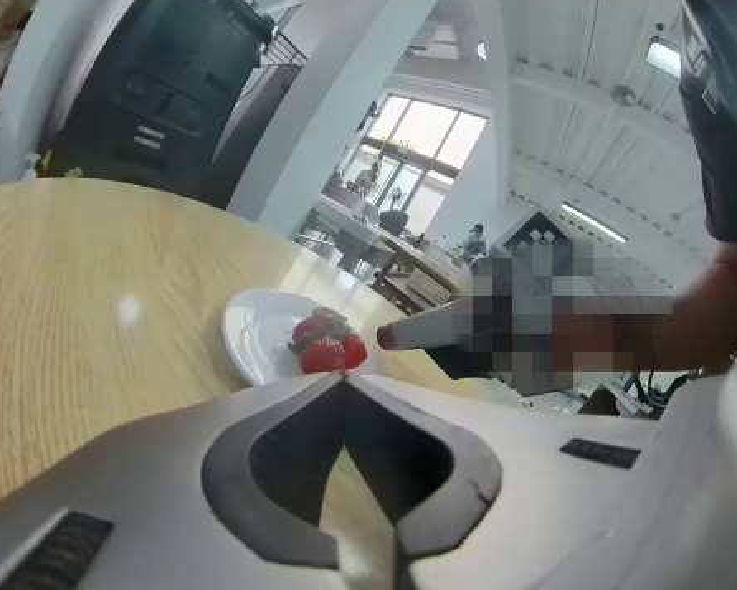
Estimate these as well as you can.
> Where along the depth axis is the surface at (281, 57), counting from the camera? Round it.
3.5 m
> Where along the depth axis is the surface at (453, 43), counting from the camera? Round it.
3.1 m
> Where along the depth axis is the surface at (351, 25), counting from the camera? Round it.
0.5 m
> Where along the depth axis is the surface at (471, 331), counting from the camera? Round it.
0.2 m
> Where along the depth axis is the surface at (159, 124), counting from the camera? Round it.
0.5 m
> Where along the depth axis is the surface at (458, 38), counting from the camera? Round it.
2.9 m
